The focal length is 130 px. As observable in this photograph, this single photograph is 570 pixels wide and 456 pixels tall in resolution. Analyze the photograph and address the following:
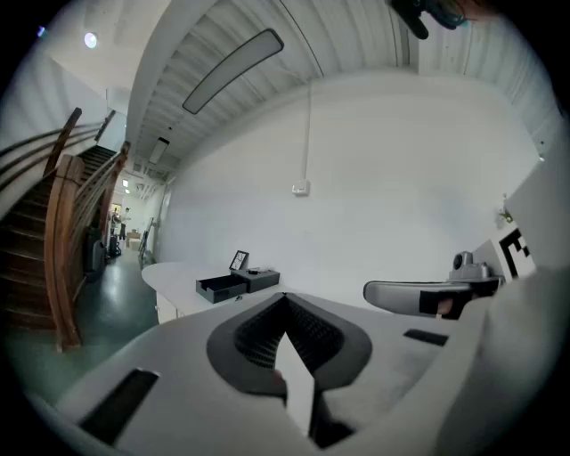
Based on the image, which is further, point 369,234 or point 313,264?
point 313,264

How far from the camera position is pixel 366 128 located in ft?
2.085

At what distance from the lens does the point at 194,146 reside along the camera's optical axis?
2.036 metres

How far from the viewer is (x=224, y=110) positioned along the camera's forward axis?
4.490 feet

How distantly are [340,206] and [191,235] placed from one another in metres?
1.627

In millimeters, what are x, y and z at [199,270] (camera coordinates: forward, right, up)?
(761, -549, -275)

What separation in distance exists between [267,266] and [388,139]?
40.33 inches

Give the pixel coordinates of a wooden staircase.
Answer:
(63, 240)

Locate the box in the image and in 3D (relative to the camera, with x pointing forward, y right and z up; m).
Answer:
(236, 286), at (0.514, -0.199, -0.243)

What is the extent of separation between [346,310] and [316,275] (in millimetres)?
634

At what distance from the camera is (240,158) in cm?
118.2

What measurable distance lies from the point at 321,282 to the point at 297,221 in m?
0.358

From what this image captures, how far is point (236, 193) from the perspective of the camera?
3.619 feet

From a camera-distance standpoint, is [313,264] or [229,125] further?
[229,125]

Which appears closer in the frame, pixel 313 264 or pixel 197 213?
pixel 313 264

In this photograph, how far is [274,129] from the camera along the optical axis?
1021 millimetres

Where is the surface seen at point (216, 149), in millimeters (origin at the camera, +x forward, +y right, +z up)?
(1513, -887, 1032)

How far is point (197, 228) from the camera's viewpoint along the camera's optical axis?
137.4 cm

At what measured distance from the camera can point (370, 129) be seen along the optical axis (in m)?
0.624
